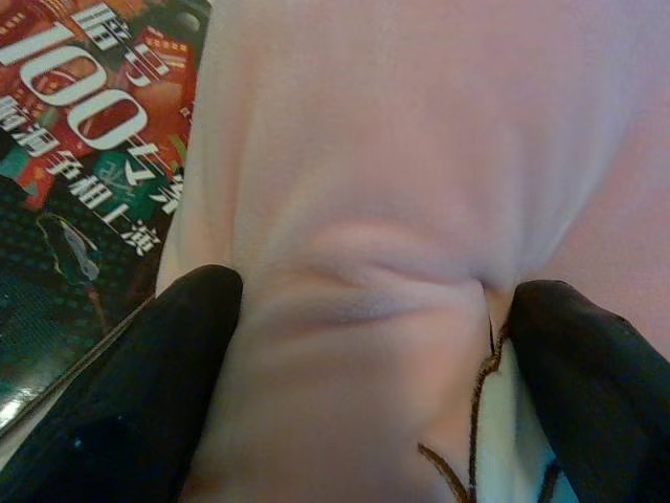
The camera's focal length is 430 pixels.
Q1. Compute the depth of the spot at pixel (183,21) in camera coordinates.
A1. 18.3 centimeters

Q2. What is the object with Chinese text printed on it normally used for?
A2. Reading.

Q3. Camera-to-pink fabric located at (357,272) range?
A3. 7.6 centimeters

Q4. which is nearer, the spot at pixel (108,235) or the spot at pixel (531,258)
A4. the spot at pixel (531,258)

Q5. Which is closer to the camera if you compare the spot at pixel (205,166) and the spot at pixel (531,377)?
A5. the spot at pixel (531,377)

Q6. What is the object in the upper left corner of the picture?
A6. It is a glossy printed item, resembling a magazine or book cover, with Chinese characters on it.

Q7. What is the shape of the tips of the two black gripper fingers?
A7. Rounded.

